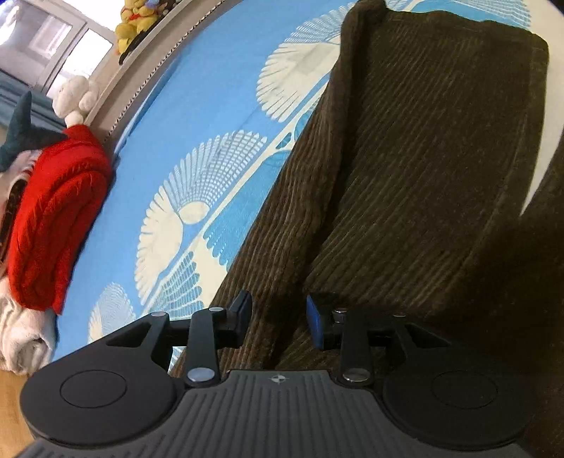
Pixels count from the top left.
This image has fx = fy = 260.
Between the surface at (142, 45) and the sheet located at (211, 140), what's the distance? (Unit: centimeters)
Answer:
About 88.4 centimeters apart.
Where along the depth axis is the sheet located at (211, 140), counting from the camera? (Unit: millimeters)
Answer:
Close to 339 millimeters.
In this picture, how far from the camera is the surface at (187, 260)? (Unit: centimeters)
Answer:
It's 28.6 centimeters away.
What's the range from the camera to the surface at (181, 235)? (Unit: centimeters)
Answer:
Somewhere near 30.9 centimeters.
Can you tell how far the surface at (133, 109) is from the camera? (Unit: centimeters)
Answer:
It's 77.8 centimeters away.
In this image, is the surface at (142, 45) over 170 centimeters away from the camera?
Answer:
no
